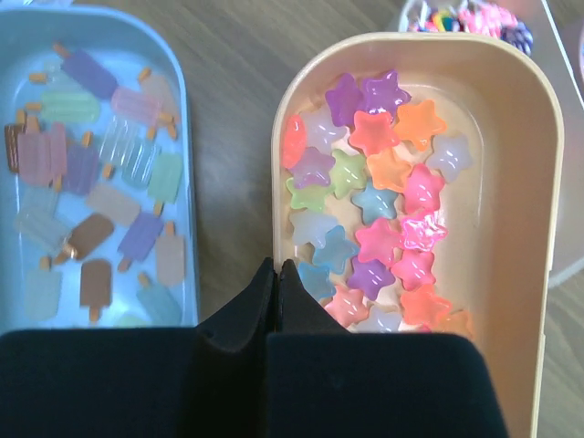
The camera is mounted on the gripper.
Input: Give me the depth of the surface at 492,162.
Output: 156mm.
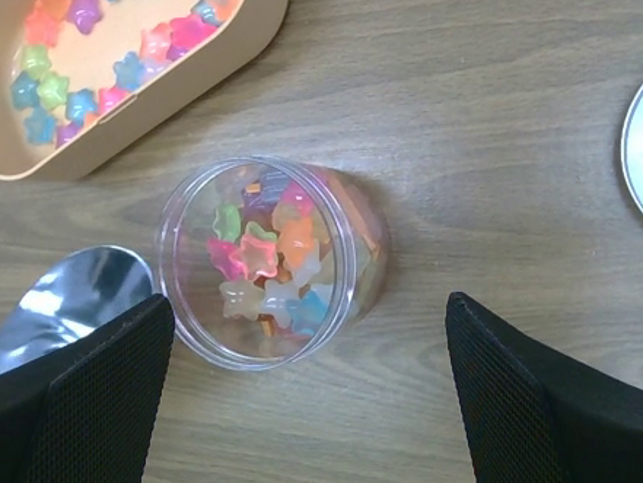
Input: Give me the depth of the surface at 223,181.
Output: 234mm.
